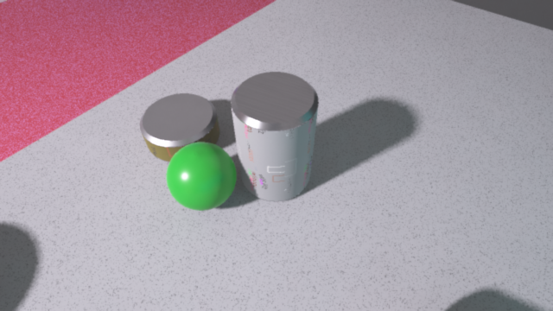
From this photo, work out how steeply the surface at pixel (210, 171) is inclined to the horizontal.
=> 37 degrees.
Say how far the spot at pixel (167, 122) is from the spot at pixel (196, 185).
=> 11.1 cm.
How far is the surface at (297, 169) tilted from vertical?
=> 0 degrees.
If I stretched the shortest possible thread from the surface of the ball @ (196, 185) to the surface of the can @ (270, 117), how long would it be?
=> 0.6 cm.
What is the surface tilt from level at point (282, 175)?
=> 90 degrees.
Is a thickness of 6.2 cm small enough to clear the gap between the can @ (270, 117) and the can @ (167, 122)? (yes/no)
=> No.
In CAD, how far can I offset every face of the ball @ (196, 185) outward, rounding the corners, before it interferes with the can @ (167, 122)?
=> 1.6 cm.
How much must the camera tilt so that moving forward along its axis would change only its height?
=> 40 degrees.
